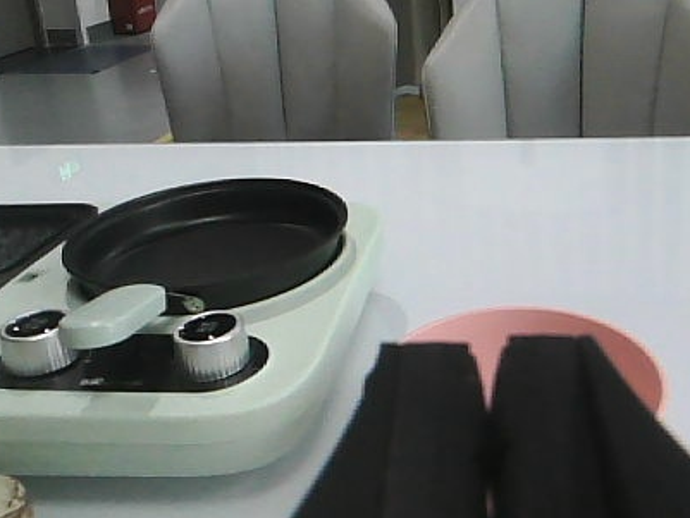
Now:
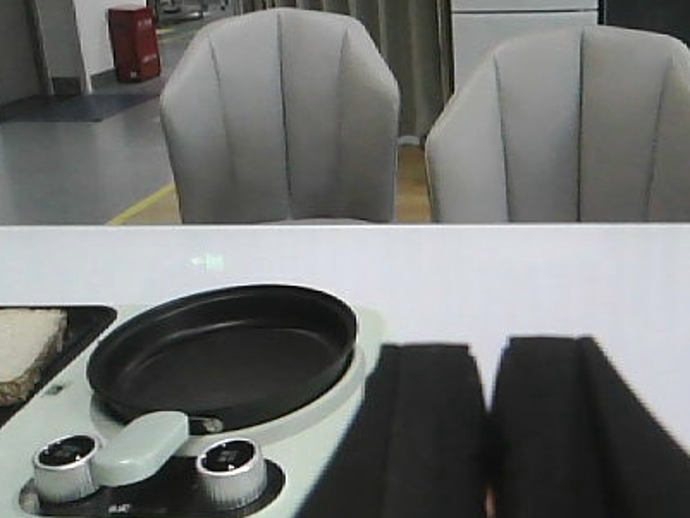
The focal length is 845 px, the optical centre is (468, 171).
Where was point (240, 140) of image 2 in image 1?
[233, 73]
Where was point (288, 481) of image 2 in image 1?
[272, 356]
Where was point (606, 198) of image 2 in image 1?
[609, 125]
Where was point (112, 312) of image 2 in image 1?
[93, 209]
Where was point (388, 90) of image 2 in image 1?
[384, 23]
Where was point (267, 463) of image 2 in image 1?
[250, 339]
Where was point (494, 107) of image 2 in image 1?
[493, 32]
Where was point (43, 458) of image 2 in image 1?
[11, 331]
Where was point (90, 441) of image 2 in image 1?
[60, 314]
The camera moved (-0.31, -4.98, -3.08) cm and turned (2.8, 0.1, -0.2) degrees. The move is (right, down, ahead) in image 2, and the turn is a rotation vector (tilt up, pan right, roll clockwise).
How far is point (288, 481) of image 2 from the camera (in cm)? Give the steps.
Same point in image 1: (272, 356)
Lens distortion: small
With the camera's turn undone = (272, 356) rotated by (-2.8, -0.1, 0.2) degrees = (267, 399)
Disparity in y = 399 - 481 = -82 px
Pixels from centre = 399 - 171 = 228 px
Depth = (focal length * move down - pixels from centre * move ahead) / disparity = (845 * (-4.98) - 228 * (-3.08)) / (-82) = (-4208.1 - (-702.24)) / (-82) = -3505.86 / (-82) = 42.8 cm
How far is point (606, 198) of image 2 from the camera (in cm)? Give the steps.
Same point in image 1: (609, 125)
Lens distortion: small
With the camera's turn undone = (609, 125) rotated by (-2.8, -0.1, 0.2) degrees = (607, 167)
Disparity in y = 167 - 198 = -31 px
Pixels from centre = 167 - 171 = -4 px
Depth = (focal length * move down - pixels from centre * move ahead) / disparity = (845 * (-4.98) - (-4) * (-3.08)) / (-31) = (-4208.1 - 12.32) / (-31) = -4220.42 / (-31) = 136.1 cm
